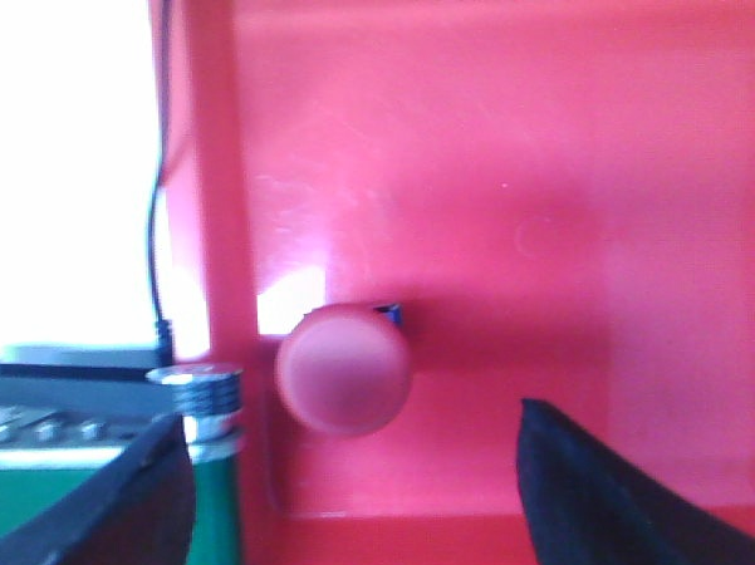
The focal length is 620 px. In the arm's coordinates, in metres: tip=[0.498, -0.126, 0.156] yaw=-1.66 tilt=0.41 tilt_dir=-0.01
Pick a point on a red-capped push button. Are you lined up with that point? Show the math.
Red-capped push button: at (343, 367)
Spot straight below the gripper: (370, 412)
Offset right in the image ≈ -0.007 m
Offset up in the image ≈ 0.013 m
Image right, in the arm's axes = (cos(yaw), sin(yaw)) = (cos(-1.66), sin(-1.66)) = (-0.089, -0.996)
Image up, in the arm's axes = (-sin(yaw), cos(yaw)) = (0.996, -0.089)
Move = offset right × image right + offset up × image up = -0.007 × (-0.089, -0.996) + 0.013 × (0.996, -0.089) = (0.014, 0.006) m
Target = tip + move = (0.498, -0.126) + (0.014, 0.006) = (0.512, -0.120) m
Distance to move = √(0.014² + 0.006²) = 0.015 m
Lined up (within 0.02 m)? 0.015 < 0.02, so yes
